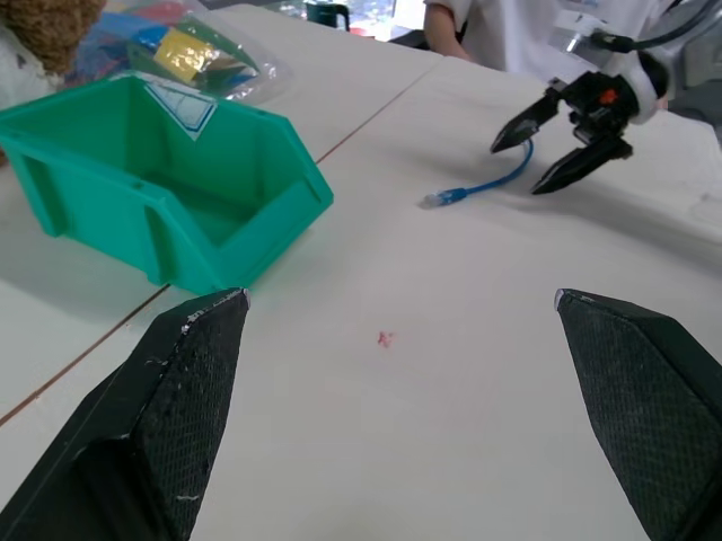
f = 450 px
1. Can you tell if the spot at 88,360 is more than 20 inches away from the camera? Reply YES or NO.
NO
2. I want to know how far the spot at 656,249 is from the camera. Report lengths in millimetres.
Its depth is about 352 millimetres.
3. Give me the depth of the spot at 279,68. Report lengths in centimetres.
The depth is 55.6 centimetres.
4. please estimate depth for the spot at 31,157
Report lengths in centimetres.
About 24.6 centimetres.
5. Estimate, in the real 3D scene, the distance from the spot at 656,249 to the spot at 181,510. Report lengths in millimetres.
It comes to 392 millimetres.
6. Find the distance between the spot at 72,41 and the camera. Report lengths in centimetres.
Somewhere near 30.1 centimetres.
